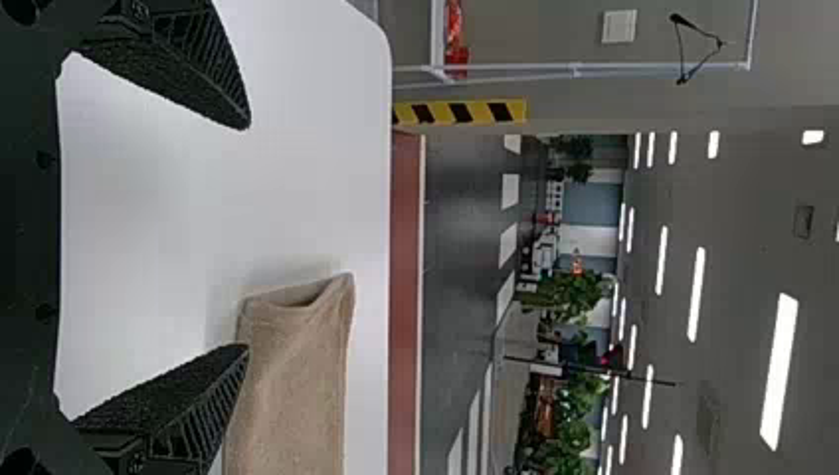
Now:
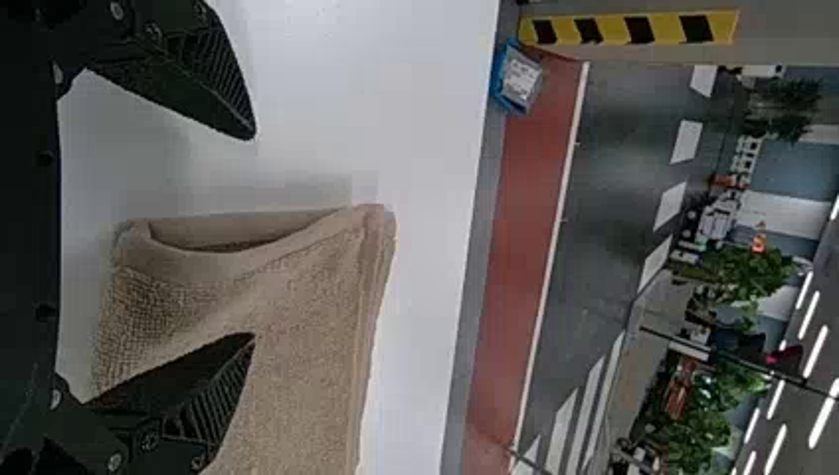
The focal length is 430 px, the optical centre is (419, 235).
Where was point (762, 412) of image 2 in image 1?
[609, 409]
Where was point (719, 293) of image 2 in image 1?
[558, 314]
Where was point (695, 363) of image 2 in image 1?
[553, 380]
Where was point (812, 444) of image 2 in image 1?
[645, 425]
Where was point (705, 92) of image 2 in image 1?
[516, 149]
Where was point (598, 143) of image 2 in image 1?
[442, 200]
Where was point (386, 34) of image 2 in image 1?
[340, 172]
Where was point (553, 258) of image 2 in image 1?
[421, 306]
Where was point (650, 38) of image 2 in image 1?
[469, 119]
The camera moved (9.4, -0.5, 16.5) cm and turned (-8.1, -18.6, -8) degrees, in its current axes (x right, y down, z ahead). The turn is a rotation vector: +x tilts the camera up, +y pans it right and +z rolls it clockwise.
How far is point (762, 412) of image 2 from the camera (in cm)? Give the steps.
In image 1: (609, 409)
Lens distortion: small
With the camera's turn undone = (609, 409) rotated by (8.1, 18.6, 8) degrees = (764, 409)
Parallax in y = 409 - 412 = -3 px, too small to triangulate
Estimated depth: about 988.4 cm
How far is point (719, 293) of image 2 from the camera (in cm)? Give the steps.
In image 1: (558, 314)
Lens distortion: small
With the camera's turn undone = (558, 314) rotated by (8.1, 18.6, 8) degrees = (721, 292)
Parallax in x = 721 - 719 = 2 px, too small to triangulate
Estimated depth: about 738.6 cm
